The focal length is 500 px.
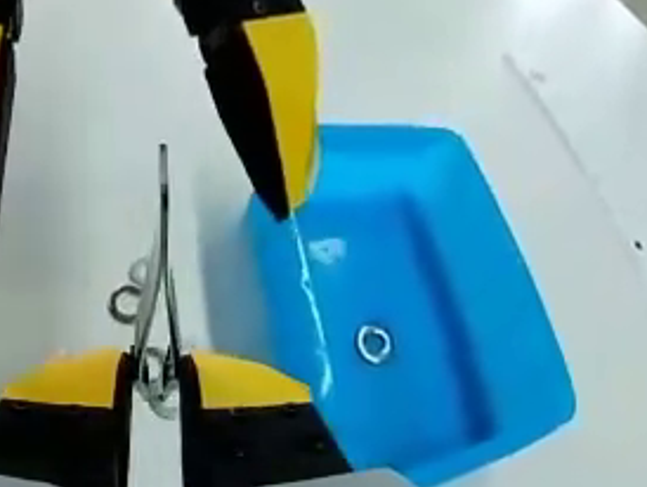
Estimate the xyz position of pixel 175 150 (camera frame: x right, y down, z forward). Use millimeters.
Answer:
(-83, -53, 270)

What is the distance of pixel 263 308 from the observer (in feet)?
0.776

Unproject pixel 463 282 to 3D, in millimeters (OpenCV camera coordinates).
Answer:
(78, 24, 267)

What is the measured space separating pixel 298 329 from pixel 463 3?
476mm

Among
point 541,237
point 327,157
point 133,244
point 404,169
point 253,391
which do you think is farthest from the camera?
point 541,237

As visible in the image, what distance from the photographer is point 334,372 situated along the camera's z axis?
0.228 m

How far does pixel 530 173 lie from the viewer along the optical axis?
37.0 centimetres

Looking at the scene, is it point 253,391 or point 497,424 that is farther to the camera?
point 497,424

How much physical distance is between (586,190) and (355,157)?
24.8 centimetres

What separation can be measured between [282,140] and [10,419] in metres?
0.083

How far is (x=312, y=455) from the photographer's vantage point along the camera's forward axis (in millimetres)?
79

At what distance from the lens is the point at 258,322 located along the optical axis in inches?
9.12

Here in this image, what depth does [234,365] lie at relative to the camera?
10.8 cm

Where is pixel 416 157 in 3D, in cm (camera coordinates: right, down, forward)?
(5.4, -4.6, 27.8)

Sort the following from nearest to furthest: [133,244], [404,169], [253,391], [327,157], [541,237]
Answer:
1. [253,391]
2. [133,244]
3. [327,157]
4. [404,169]
5. [541,237]

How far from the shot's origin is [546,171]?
1.248 ft

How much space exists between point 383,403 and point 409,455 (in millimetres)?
29

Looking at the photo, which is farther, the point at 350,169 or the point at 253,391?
the point at 350,169

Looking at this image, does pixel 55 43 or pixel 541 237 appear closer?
pixel 55 43

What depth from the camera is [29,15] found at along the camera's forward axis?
29.1 centimetres

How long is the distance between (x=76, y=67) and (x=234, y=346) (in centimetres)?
20.8

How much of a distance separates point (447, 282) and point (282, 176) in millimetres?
181

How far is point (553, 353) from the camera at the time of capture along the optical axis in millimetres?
212
